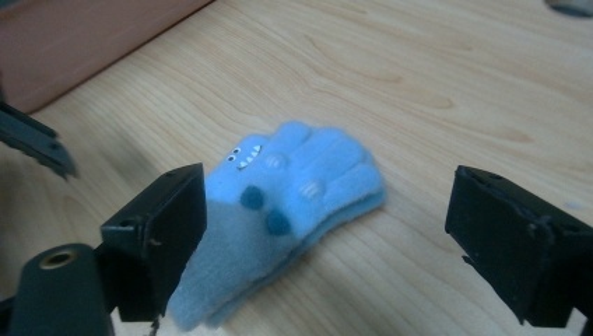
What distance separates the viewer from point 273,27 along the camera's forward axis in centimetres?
28.6

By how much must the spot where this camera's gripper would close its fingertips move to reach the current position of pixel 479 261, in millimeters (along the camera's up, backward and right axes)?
(-19, 30, 41)

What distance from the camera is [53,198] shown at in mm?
206

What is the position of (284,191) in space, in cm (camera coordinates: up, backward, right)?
(-1.3, -17.1, -0.6)

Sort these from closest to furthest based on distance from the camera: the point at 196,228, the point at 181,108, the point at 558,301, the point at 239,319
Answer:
the point at 558,301 < the point at 196,228 < the point at 239,319 < the point at 181,108

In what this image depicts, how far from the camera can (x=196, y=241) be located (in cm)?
9.1

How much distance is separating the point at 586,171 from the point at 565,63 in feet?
0.32

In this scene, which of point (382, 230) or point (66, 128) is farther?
point (66, 128)

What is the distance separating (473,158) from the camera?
18.7 cm

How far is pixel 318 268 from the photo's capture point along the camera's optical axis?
0.532 feet

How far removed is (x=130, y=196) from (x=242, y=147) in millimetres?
82

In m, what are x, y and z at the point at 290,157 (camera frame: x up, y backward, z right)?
(0.006, -0.186, -0.004)

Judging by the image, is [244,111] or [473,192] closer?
[473,192]

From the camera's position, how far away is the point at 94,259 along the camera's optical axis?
6.1 centimetres

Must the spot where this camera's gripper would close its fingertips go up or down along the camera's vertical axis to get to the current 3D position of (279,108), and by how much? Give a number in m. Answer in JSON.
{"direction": "up", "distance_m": 0.051}

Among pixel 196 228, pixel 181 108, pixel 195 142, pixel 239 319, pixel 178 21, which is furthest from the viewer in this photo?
pixel 178 21

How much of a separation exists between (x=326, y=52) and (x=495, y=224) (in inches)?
8.46

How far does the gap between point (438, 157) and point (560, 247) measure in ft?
0.45

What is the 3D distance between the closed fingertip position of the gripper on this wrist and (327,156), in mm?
74

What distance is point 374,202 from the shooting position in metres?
0.17

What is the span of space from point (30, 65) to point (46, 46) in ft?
0.06

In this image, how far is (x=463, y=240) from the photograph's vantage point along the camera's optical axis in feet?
0.29

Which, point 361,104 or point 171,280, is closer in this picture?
point 171,280

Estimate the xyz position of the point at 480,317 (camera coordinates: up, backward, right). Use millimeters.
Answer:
(-70, -141, 86)

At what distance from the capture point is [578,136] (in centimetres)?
18.7

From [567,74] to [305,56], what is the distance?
0.629 ft

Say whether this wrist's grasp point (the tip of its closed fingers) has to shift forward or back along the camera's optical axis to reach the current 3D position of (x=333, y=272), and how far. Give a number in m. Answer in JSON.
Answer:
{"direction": "forward", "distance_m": 0.048}
